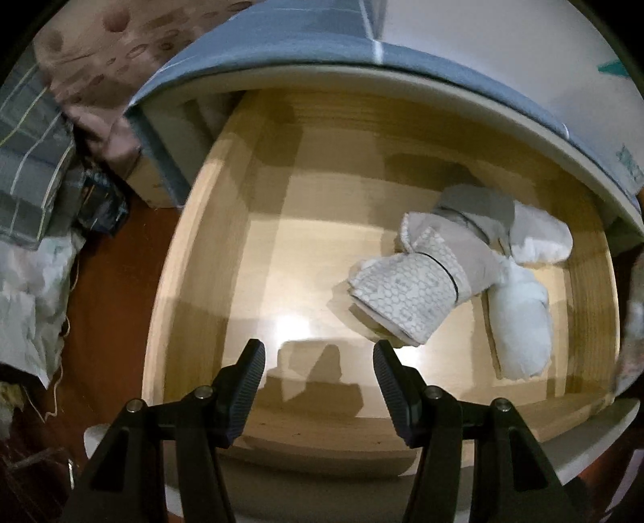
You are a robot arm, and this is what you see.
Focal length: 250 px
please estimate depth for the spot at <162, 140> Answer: Maybe 12.4cm.
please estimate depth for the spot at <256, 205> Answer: Maybe 21.5cm.
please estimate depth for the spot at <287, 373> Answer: Maybe 17.5cm.
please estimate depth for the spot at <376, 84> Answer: Maybe 8.5cm.
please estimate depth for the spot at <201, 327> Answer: Maybe 14.5cm.
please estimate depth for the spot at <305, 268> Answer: Maybe 19.8cm.
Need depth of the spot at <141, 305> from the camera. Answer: About 52.4cm.
